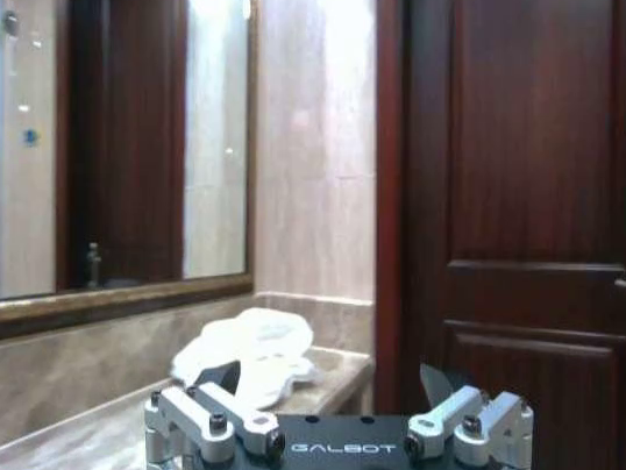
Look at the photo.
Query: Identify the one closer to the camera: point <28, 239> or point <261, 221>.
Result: point <261, 221>
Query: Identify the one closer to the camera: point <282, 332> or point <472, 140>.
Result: point <282, 332>
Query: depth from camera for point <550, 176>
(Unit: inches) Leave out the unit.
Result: 40.7
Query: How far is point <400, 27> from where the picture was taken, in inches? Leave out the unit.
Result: 43.9
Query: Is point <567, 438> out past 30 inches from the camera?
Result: Yes.
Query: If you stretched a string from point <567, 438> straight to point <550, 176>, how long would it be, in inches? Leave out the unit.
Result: 20.9
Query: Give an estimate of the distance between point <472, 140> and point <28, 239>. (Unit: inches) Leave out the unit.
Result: 77.5
